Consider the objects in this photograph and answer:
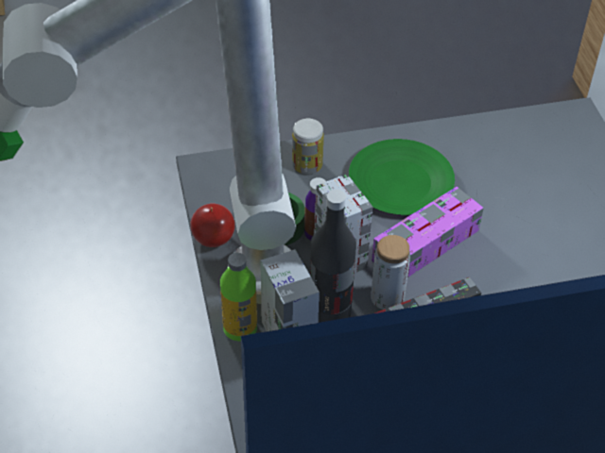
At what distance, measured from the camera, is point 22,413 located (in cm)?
290.2

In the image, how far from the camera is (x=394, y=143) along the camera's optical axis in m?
2.244

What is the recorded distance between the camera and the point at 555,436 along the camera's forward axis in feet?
5.133

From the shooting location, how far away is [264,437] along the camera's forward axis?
139.3cm

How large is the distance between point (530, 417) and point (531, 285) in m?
0.550

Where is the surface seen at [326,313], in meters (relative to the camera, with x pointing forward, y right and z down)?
(1.922, 0.042, 0.153)

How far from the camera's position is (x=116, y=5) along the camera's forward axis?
1468 mm

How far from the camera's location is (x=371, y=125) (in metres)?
3.665

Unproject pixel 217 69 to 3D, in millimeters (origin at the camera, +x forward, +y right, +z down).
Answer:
(3846, -296, -550)

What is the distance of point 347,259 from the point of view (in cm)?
182.1

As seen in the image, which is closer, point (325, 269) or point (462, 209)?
point (325, 269)

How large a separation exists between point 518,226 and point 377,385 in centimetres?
85.0

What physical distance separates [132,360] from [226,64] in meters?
1.569

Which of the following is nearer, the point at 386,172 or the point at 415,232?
the point at 415,232

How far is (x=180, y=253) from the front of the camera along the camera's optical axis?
3281 millimetres

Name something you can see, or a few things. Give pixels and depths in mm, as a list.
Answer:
- bottle [334,260]: 1814 mm
- jar [307,146]: 2142 mm

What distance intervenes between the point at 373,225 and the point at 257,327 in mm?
330

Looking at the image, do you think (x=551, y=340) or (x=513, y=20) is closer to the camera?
(x=551, y=340)
